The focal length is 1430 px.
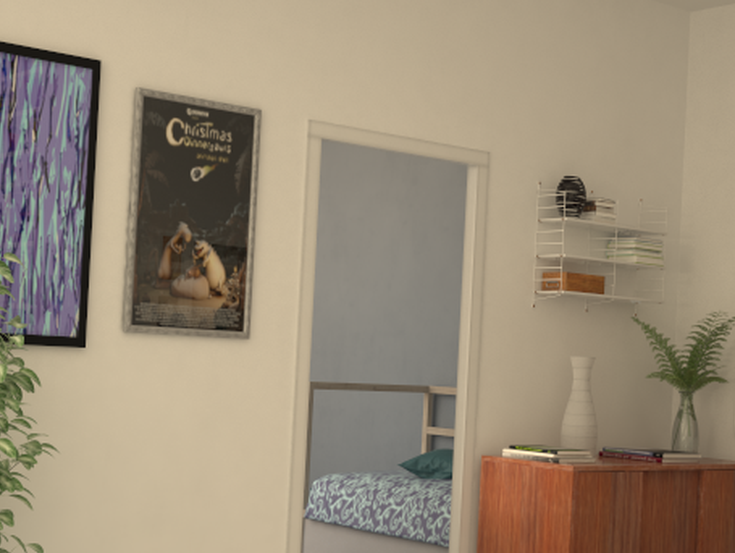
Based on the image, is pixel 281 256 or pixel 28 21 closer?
pixel 28 21

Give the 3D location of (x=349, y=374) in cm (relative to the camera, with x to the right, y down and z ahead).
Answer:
(-11, 62, 902)

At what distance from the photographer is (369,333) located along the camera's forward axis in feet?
29.2

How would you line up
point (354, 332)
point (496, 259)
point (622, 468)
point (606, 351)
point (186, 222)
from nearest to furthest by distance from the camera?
point (186, 222)
point (622, 468)
point (496, 259)
point (606, 351)
point (354, 332)

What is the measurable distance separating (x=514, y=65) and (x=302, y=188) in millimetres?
1280

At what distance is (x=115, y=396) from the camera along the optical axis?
509 centimetres

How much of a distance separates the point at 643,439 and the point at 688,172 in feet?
4.34

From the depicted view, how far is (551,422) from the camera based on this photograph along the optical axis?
6421 mm

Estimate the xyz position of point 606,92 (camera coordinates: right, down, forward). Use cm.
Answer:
(111, -85, 667)

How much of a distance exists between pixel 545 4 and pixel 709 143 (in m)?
1.13

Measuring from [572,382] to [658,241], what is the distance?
0.78 metres

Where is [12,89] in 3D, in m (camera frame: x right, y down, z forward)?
(-1.18, -0.62, 4.86)

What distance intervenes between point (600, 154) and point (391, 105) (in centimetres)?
124

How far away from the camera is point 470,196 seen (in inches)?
243

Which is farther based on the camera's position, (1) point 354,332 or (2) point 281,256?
(1) point 354,332

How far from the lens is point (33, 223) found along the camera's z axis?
193 inches

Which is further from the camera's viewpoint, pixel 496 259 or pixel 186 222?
pixel 496 259

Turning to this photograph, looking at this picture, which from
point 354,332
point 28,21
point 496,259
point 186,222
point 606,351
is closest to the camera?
point 28,21

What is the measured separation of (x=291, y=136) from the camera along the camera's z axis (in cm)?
557

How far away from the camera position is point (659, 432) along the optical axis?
6876 millimetres

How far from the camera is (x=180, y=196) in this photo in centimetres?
525

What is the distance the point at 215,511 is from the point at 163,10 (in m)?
1.84

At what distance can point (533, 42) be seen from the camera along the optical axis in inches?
251
